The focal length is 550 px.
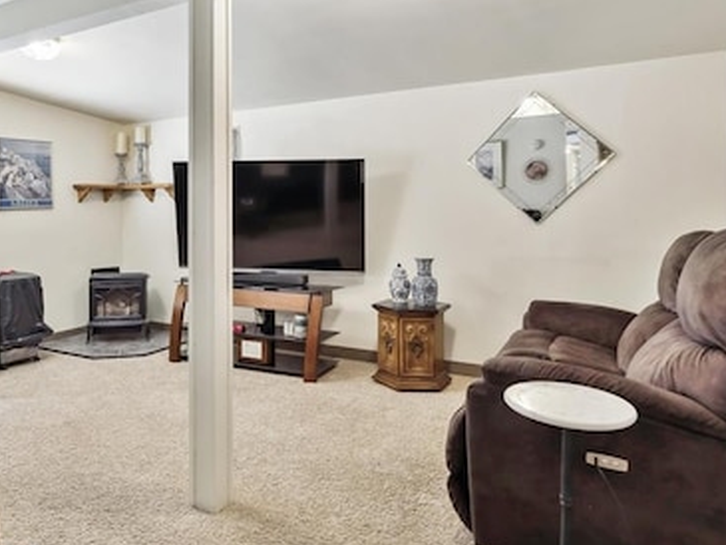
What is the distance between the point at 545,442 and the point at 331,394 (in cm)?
197

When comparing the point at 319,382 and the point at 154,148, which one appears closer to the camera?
the point at 319,382

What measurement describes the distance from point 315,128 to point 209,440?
2959mm

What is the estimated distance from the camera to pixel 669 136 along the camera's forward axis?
368cm

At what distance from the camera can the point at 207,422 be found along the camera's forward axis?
7.03ft

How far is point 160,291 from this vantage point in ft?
17.4

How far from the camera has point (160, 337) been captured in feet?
16.3

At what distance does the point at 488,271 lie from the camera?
4112 millimetres

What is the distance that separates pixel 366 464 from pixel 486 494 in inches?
33.2

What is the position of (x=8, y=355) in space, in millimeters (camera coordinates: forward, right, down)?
(3879, -2698, 637)

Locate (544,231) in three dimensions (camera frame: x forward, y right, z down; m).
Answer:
(3.97, 1.17, -0.29)

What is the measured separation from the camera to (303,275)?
4246 millimetres

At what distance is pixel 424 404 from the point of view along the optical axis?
3.57 metres

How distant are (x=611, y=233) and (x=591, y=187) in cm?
32

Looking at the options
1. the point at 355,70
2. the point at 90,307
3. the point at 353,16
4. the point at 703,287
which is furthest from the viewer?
the point at 90,307

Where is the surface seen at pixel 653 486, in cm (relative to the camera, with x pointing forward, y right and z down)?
(182, 81, 61)

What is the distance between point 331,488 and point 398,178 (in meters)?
2.50

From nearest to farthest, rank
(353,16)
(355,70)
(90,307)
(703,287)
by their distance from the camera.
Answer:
1. (703,287)
2. (353,16)
3. (355,70)
4. (90,307)

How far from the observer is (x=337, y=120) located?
4.39 m

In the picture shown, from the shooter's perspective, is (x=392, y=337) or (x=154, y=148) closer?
(x=392, y=337)

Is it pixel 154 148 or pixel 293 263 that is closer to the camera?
pixel 293 263

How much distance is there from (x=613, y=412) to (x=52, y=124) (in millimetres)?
4776

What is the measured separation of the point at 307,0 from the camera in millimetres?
2773
